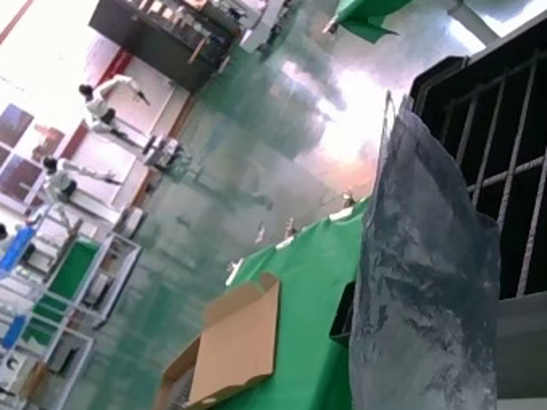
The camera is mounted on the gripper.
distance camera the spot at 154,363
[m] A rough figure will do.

Maybe 4.6 metres.

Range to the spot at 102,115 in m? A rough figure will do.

I'd say 7.6 metres.

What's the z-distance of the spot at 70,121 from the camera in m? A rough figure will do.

Depth: 7.9 metres.

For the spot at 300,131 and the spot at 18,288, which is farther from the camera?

the spot at 18,288

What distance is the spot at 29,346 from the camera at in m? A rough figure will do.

About 6.2 metres from the camera.

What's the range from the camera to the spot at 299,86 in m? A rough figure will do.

5.1 metres.

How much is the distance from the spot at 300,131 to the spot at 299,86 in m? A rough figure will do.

roughly 0.7 metres

